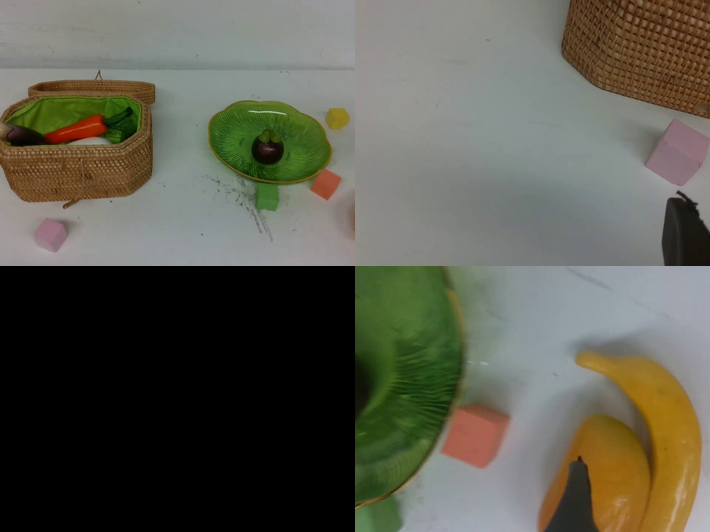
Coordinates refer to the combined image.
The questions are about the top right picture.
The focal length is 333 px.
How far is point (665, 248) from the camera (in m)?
0.11
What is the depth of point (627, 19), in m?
0.28
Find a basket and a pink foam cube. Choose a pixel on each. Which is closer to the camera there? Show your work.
Basket: pixel (688, 55), depth ≈ 30.0 cm
Pink foam cube: pixel (679, 152), depth ≈ 25.0 cm
Comparison: 25.0 < 30.0
Closer: pink foam cube
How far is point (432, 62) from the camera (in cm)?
28.1
